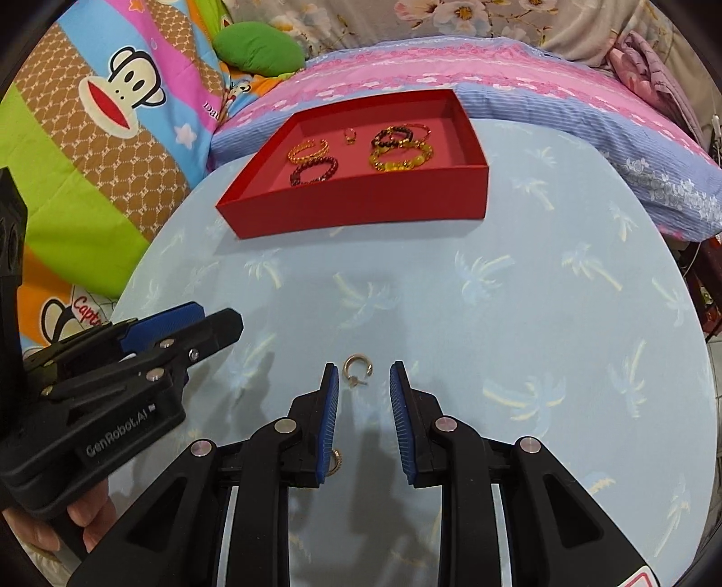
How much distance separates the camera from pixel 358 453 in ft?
0.45

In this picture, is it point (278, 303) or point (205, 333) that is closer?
point (205, 333)

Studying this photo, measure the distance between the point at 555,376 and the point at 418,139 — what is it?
30.5 centimetres

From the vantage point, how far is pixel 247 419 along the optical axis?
162mm

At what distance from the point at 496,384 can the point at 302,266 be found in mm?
168

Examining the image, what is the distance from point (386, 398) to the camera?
0.15m

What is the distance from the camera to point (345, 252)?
21.9 cm

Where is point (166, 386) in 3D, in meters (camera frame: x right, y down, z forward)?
(-0.060, 0.025, 0.068)

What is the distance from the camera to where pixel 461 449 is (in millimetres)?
68

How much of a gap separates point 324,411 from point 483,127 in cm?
38.9

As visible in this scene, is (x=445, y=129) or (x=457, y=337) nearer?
(x=457, y=337)

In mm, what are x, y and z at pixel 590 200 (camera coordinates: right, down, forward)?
(222, -101, 191)

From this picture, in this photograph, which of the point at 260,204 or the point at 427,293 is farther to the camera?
the point at 260,204

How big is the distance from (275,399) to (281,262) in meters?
0.12

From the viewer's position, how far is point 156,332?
0.13m

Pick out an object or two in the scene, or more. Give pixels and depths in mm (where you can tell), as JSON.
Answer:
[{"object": "small gold hoop earring", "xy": [357, 368]}, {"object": "red tray", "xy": [361, 205], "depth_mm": 213}, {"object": "cartoon monkey quilt", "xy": [112, 100]}]

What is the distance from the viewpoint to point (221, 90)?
0.48m

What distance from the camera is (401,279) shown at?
0.19 metres
